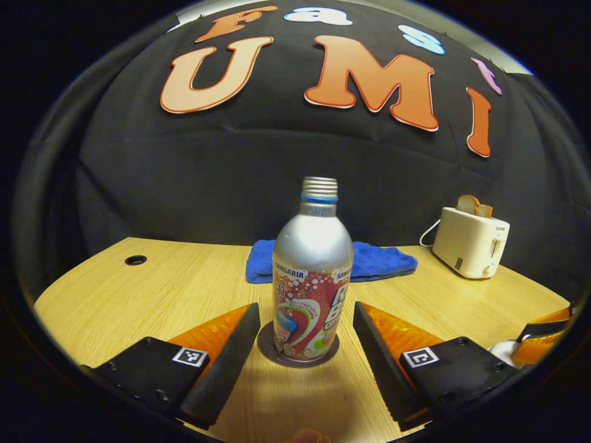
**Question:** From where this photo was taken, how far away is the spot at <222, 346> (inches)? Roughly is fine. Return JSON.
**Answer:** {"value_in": 3}

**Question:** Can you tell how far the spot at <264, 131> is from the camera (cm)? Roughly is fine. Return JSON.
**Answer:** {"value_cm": 35}

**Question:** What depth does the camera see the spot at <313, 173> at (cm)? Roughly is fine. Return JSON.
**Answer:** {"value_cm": 39}

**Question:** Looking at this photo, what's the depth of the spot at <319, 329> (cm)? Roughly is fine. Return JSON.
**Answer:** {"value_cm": 13}

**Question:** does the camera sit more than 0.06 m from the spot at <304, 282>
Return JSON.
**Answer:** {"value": true}

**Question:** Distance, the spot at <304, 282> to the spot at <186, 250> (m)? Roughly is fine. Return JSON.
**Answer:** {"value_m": 0.38}

